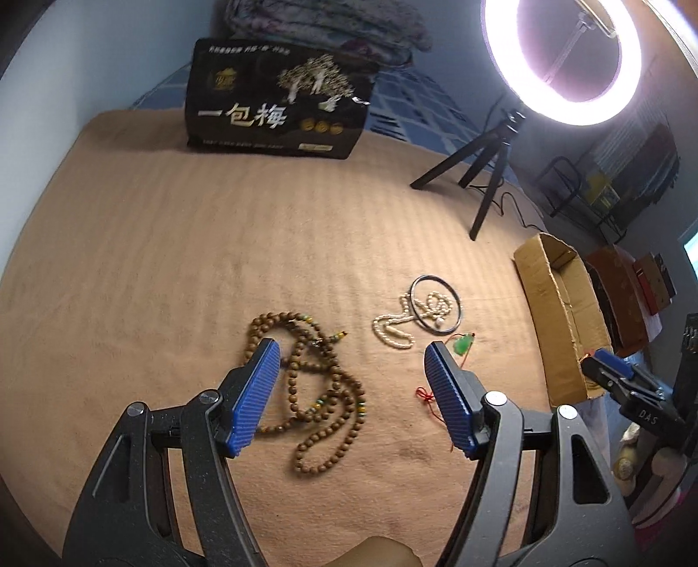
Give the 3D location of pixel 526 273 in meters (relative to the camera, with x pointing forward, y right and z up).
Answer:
(0.341, 0.265, 0.002)

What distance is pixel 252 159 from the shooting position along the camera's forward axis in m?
0.309

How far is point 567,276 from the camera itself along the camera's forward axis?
1.285ft

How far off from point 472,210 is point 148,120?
1.848ft

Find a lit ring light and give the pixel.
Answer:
(563, 61)

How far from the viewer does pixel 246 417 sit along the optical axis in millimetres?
72

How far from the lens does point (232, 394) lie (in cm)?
7.5

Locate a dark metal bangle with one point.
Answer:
[436,305]

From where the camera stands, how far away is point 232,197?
267mm

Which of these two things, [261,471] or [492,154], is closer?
[261,471]

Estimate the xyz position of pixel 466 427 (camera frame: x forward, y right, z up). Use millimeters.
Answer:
(66, 35, -46)

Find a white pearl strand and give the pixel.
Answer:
[400, 319]

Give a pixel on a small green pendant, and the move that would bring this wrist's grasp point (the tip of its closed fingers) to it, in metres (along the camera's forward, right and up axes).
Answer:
[463, 345], offset (0.133, 0.123, -0.040)

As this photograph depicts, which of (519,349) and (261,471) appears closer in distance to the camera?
(261,471)

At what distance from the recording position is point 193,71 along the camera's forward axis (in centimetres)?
20.1

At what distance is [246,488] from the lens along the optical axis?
13.8cm

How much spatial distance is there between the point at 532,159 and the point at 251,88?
219.7 cm

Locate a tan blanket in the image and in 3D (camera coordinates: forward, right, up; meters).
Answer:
(175, 244), at (0.216, -0.167, 0.029)

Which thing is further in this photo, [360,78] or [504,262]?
[504,262]

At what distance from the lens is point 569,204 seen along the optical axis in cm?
173.3

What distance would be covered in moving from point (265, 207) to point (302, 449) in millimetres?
236

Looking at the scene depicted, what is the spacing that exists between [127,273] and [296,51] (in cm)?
29.7

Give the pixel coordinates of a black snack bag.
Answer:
(279,105)
